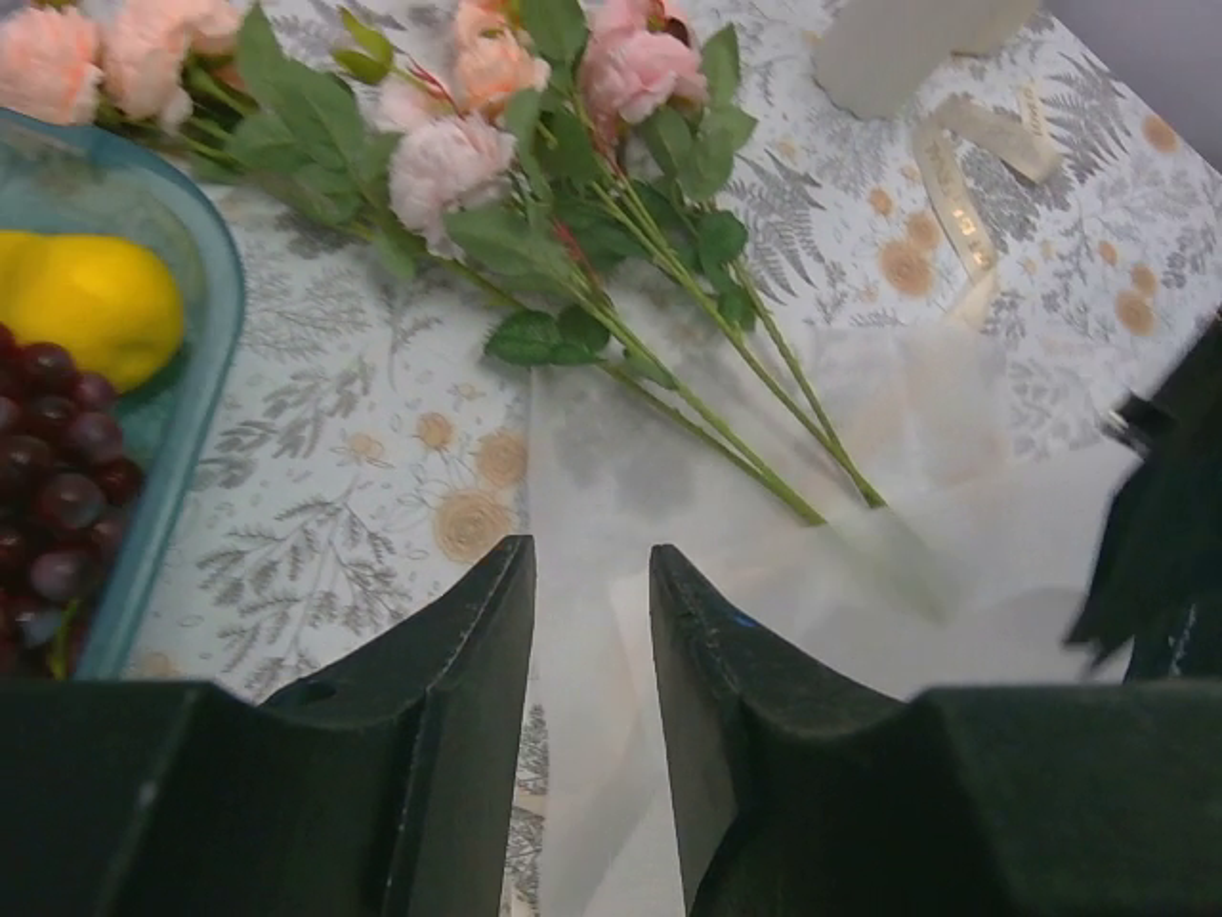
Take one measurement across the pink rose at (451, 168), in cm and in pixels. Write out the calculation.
Physical size ≈ 6.6 cm
Opposite edges: (405, 227), (488, 122)
Size in pixels = √((488 - 405)² + (227 - 122)²) = 134 px
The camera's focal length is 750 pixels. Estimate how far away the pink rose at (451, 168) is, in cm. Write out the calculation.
Distance = focal length × physical size / size in pixels = 750 × 6.6 / 134 = 36.9 cm
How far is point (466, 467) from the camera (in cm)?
40.1
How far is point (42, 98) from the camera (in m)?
0.340
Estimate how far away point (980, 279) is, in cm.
55.2
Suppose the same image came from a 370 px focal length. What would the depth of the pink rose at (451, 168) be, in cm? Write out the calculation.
Distance = focal length × physical size / size in pixels = 370 × 6.6 / 134 = 18.2 cm
